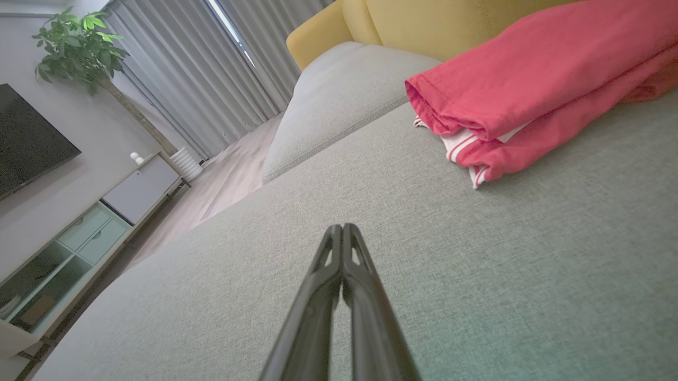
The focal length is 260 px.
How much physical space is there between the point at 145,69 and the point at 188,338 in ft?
13.617

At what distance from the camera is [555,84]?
17.3cm

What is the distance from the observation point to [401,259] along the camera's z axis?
0.184m

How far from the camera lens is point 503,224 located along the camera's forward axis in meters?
0.165

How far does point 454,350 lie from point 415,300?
0.034m

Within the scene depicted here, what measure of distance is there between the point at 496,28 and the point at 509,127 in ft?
1.432

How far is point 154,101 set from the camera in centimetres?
335.6

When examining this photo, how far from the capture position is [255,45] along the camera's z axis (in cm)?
309.9

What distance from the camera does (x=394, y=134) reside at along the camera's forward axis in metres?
0.326

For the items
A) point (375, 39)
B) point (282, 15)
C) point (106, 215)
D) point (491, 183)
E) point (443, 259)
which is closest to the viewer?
point (443, 259)

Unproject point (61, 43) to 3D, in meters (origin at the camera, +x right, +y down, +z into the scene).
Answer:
(-2.526, -1.528, 2.186)

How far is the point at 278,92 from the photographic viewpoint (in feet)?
11.142

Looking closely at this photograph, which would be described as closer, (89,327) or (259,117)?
(89,327)

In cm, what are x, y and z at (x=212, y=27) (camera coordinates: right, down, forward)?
(-148.0, -215.1, 297.3)

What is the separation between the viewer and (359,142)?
1.205 feet

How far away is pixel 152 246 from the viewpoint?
1.989 meters

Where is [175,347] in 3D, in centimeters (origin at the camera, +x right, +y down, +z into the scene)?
(-15.4, 12.8, 24.1)

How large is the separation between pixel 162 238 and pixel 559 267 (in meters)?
2.400

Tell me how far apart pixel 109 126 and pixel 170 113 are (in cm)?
88.6

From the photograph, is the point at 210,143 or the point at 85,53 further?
the point at 210,143

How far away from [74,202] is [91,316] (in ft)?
7.936

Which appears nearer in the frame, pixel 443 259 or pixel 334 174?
pixel 443 259

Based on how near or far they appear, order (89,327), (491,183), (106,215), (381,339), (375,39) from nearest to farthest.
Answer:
(381,339), (491,183), (89,327), (375,39), (106,215)
